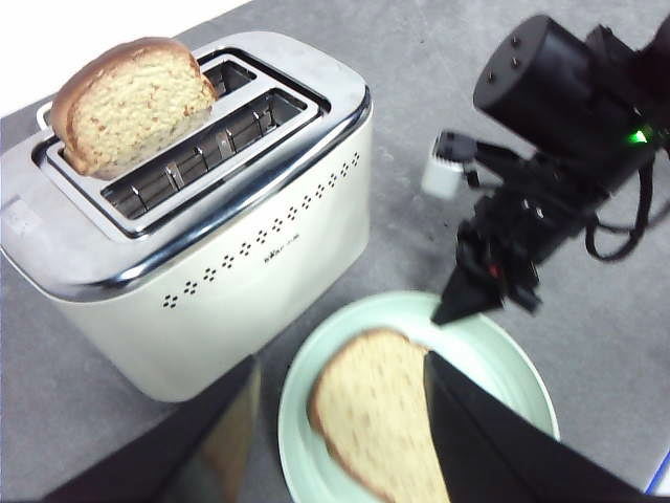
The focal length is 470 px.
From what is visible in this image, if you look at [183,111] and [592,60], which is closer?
[592,60]

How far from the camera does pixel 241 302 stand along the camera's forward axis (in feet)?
1.086

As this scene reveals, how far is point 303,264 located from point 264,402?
0.121 m

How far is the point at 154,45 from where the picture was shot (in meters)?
0.300

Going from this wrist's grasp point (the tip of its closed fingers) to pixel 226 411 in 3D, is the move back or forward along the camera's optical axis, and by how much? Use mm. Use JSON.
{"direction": "back", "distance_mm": 28}

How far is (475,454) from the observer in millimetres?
86

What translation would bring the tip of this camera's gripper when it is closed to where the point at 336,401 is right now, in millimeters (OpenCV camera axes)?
(-6, 76, 214)

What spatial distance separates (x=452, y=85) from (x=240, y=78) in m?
0.380

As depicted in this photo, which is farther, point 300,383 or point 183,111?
point 300,383

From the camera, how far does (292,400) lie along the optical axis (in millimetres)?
359

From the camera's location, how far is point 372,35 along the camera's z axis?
28.91 inches

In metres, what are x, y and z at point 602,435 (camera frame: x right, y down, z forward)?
(0.201, 0.142, 0.370)

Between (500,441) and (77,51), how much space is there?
0.764 meters

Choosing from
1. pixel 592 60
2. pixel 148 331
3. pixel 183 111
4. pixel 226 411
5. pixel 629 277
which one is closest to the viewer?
pixel 226 411

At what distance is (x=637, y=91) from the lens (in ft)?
0.802

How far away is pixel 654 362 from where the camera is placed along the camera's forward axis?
1.327 ft

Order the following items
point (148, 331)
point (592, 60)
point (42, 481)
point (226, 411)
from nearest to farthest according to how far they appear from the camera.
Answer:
1. point (226, 411)
2. point (592, 60)
3. point (148, 331)
4. point (42, 481)

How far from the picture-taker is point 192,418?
88 mm

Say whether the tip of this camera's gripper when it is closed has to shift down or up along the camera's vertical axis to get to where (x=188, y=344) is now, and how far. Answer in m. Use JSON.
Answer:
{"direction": "down", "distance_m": 0.031}

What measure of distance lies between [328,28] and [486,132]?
327 millimetres

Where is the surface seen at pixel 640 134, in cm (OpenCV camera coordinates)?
(16.0, -6.3, 25.7)

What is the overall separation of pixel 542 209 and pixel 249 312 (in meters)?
0.215

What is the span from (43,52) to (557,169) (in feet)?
2.150

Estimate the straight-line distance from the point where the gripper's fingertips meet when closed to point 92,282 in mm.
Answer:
180

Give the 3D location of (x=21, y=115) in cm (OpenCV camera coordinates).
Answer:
(-42.5, -18.0, 63.0)

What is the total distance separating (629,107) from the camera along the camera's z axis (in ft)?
0.818

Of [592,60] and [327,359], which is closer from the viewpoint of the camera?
[592,60]
